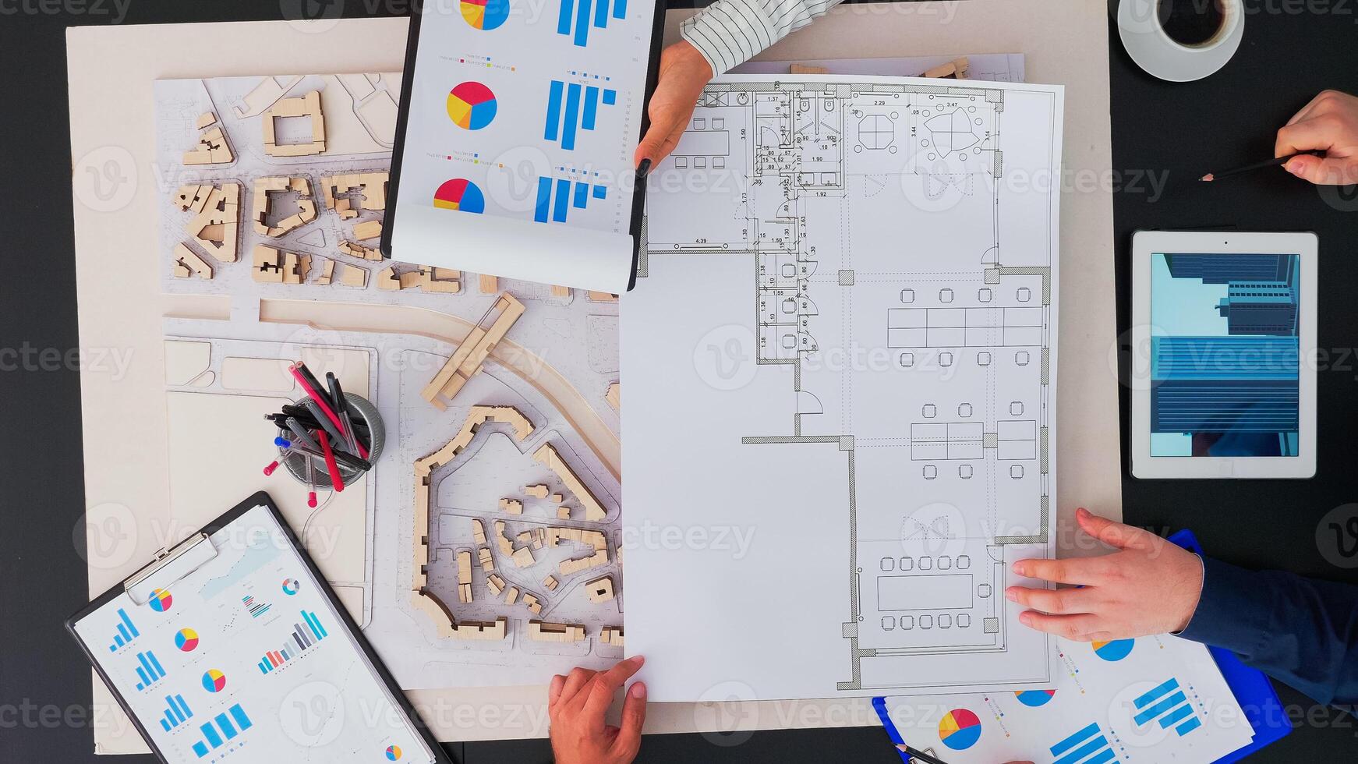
### Distance of the white tablet from the lens in inches? Roughly is fine.
That's 33 inches.

### How far does the camera sit from point (227,376) in inches? Roughly is fine.
33 inches.

### how far away is the red marker at pixel (320,403) from the camera in this shot
Answer in inches. Roughly is fine.
Approximately 29 inches.

### Tell me the distance between the camera and point (12,369). Answer in inches. Roughly is fine.
About 33 inches.

### i need the depth for the pencil at pixel (1257,166)
Answer in inches. Roughly is fine.
Roughly 33 inches from the viewpoint.

